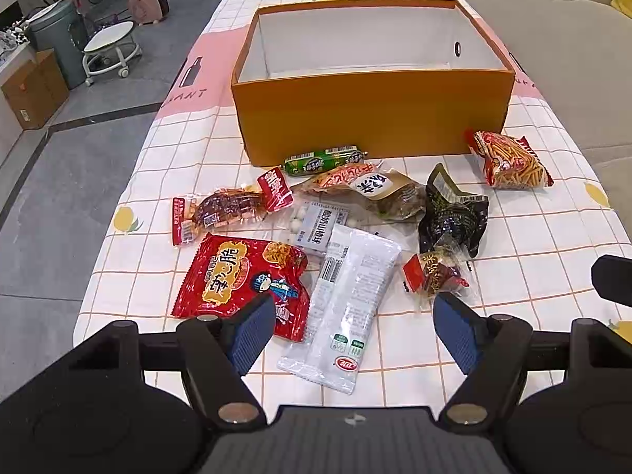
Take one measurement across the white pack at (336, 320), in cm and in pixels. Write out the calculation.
True span: about 13.5 cm
Opposite edges: (313, 383), (369, 233)
Apparent span = sqrt((369 - 313)^2 + (383 - 233)^2) = 160 px
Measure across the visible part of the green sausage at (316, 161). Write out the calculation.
True span: about 9.0 cm
Opposite edges: (282, 169), (362, 152)
Apparent span = sqrt((362 - 282)^2 + (169 - 152)^2) = 82 px
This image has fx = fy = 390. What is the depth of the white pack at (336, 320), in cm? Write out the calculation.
Distance = focal length * true span / apparent span = 390 * 13.5 / 160 = 32.9 cm
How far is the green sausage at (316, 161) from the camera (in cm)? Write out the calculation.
Distance = focal length * true span / apparent span = 390 * 9.0 / 82 = 42.8 cm
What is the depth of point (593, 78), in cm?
58.6
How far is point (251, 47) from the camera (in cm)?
44.7
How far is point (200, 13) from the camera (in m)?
1.799
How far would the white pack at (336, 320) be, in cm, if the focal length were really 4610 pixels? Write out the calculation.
Distance = focal length * true span / apparent span = 4610 * 13.5 / 160 = 389.0 cm
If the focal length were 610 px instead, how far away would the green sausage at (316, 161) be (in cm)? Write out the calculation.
Distance = focal length * true span / apparent span = 610 * 9.0 / 82 = 67.0 cm
